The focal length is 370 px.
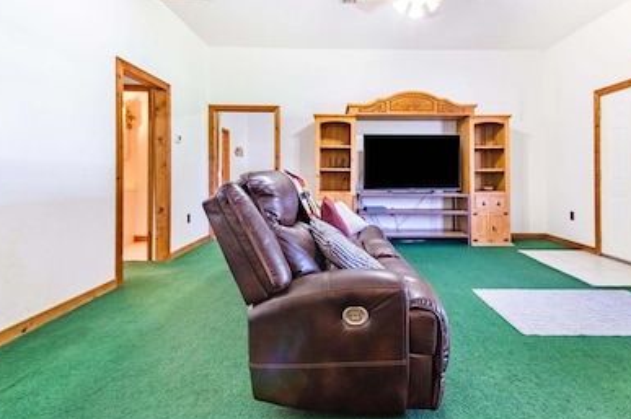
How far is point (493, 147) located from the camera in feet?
16.0

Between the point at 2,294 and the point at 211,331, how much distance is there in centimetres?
115

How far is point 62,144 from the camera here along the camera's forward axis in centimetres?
264

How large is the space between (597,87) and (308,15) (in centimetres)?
346

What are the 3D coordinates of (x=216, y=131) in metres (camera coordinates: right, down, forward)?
(-1.40, -1.16, 5.40)

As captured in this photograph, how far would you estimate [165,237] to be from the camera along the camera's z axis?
4228 mm

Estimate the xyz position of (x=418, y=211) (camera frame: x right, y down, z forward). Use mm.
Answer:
(1440, 3, 5016)

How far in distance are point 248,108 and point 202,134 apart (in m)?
0.73

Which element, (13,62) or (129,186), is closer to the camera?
(13,62)

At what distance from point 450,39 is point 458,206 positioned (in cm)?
228

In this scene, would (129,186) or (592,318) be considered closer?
(592,318)

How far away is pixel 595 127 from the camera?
407 cm

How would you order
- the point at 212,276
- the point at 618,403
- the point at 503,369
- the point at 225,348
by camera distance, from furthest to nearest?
the point at 212,276 → the point at 225,348 → the point at 503,369 → the point at 618,403

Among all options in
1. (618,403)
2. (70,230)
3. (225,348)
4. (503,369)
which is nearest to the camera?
(618,403)

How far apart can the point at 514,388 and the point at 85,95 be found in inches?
129

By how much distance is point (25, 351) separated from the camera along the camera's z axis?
2185 millimetres

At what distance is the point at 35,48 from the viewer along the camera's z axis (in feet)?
7.78

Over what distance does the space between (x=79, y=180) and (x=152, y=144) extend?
1334mm

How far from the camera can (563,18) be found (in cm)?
392

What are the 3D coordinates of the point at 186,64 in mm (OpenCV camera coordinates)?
(-1539, -1783, 4517)

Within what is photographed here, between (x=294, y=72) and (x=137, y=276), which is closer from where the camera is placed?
(x=137, y=276)

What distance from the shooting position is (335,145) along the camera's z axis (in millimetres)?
4958

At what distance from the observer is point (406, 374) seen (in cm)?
140
